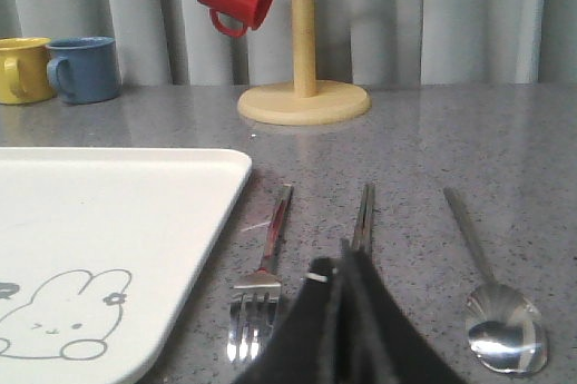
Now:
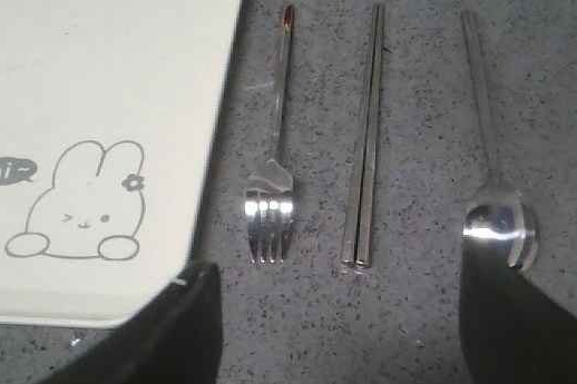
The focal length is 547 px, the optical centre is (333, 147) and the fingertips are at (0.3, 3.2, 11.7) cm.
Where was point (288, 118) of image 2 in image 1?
[281, 254]
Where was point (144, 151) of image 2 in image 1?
[132, 276]
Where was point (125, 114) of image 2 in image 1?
[121, 252]
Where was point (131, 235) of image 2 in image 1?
[101, 339]
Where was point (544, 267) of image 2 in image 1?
[560, 366]
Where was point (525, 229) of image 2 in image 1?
[534, 334]
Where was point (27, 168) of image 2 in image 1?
[9, 290]
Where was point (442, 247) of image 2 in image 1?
[444, 350]
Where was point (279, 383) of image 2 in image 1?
out of view
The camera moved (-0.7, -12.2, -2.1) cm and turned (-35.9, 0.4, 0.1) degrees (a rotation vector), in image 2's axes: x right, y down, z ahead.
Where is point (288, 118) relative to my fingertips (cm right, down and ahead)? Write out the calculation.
Same point in image 1: (281, 254)
Lens distortion: small
Corrected for the turn = (281, 254) rotated by (35.9, -0.4, -0.1) degrees = (272, -106)
Shift in y = -106 - 118 = -224 px
Pixels from centre = -106 - 147 = -253 px
Depth = (focal length * move down - pixels from centre * move ahead) / shift = (547 * (-12.2) - (-253) * (-2.1)) / (-224) = (-6673.4 - 531.3) / (-224) = -7204.7 / (-224) = 32.2 cm
Right of the camera = (x - centre x) * depth / focal length = (288 - 333) * 32.2 / 547 = -2.6 cm
Down from the camera = (y - centre y) * depth / focal length = (118 - 147) * 32.2 / 547 = -1.7 cm
From the fingertips = (right, down, depth) - fingertips = (-2.6, -1.7, 32.2) - (0.3, 3.2, 11.7) = (-2.9, -4.9, 20.5) cm
Between the fingers? no
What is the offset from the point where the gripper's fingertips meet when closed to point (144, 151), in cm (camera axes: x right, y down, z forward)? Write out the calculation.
Same point in image 1: (132, 276)
Lens distortion: small
Corrected for the turn = (132, 276) rotated by (35.9, -0.4, -0.1) degrees = (116, -81)
Shift in y = -81 - 151 = -232 px
Pixels from centre = -81 - 147 = -228 px
Depth = (focal length * move down - pixels from centre * move ahead) / shift = (547 * (-12.2) - (-228) * (-2.1)) / (-232) = (-6673.4 - 478.8) / (-232) = -7152.2 / (-232) = 30.8 cm
Right of the camera = (x - centre x) * depth / focal length = (144 - 333) * 30.8 / 547 = -10.6 cm
Down from the camera = (y - centre y) * depth / focal length = (151 - 147) * 30.8 / 547 = 0.2 cm
From the fingertips = (right, down, depth) - fingertips = (-10.6, 0.2, 30.8) - (0.3, 3.2, 11.7) = (-10.9, -3.0, 19.1) cm
Between the fingers? no
